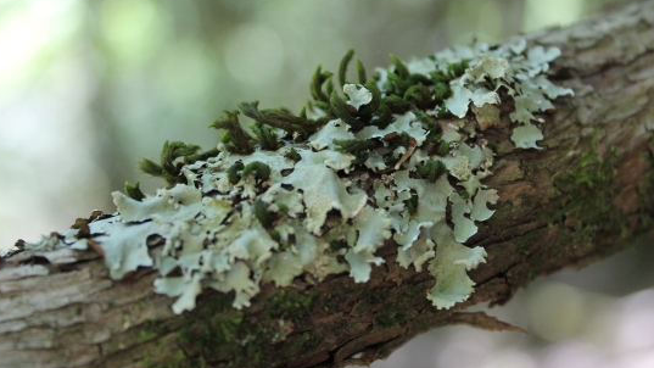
**From this vantage point, how far off is the surface at (x=373, y=208)?**
90 millimeters or so.

**Let me know the depth of the pale green lichen at pixel (x=320, y=187).**
It's about 89 millimeters away.

**Quick one: depth of the surface at (x=238, y=217)?**
That's 86 millimeters.

**Quick check: how far is the pale green lichen at pixel (x=320, y=187) from the surface at (x=238, y=217)?**
Close to 15 millimeters.

**distance camera the surface at (x=230, y=191)**
Estimated at 90 millimeters.

